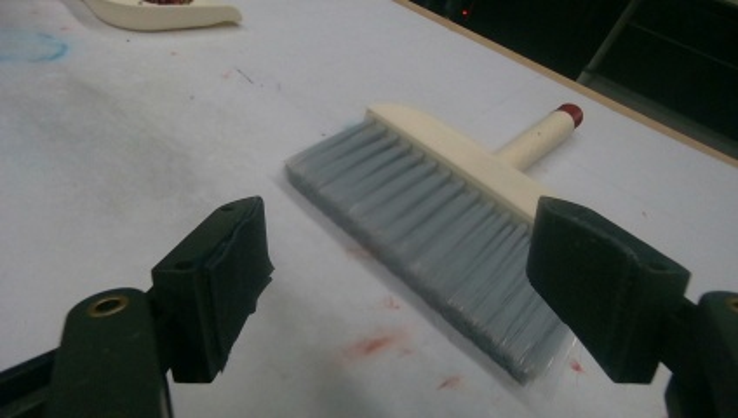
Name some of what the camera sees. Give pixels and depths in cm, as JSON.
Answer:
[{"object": "brush", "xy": [436, 216], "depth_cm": 18.4}]

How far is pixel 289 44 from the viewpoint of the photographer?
0.320 meters

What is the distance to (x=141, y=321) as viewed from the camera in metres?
0.060

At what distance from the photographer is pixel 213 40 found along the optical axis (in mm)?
293

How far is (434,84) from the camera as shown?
0.328 meters

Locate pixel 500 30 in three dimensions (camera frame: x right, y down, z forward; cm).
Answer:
(60.2, -81.3, 170.1)

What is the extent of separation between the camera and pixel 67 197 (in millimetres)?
162

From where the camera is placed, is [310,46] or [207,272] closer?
[207,272]

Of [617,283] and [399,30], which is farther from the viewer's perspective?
[399,30]

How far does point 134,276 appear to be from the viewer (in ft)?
0.472

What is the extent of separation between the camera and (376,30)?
0.390 m

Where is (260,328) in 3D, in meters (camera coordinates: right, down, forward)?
(-0.040, 0.044, 0.141)

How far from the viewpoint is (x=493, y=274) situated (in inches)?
6.63

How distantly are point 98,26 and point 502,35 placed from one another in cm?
176.6

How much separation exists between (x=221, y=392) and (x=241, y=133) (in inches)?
5.67

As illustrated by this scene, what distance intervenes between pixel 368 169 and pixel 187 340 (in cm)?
13.9

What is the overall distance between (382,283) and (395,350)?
31 mm

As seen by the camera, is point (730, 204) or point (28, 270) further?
point (730, 204)
